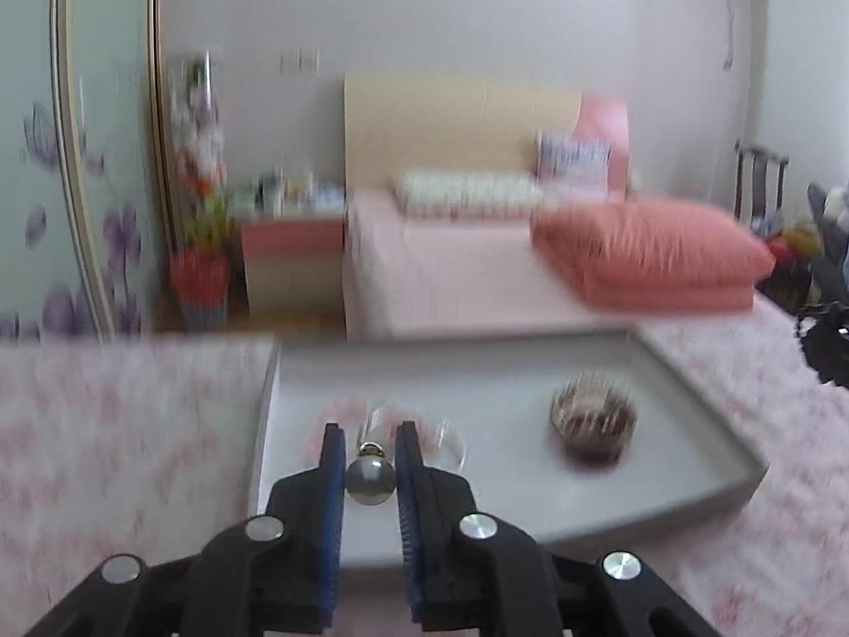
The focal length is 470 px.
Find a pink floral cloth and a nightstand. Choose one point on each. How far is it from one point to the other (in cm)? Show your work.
Pink floral cloth: pixel (29, 465), depth ≈ 27.1 cm
Nightstand: pixel (293, 250), depth ≈ 196.5 cm
Difference in the image plane ≈ 42.0 cm
Depth difference = 196.5 - 27.1 = 169.4 cm
Total distance = √(difference in the image plane² + depth difference²) = √(42.0² + 169.4²) = 174.5 cm
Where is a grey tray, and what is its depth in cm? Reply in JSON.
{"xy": [684, 468], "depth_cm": 27.3}
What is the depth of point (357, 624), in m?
0.20
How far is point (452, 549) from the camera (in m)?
0.07
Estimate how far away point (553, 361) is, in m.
0.39
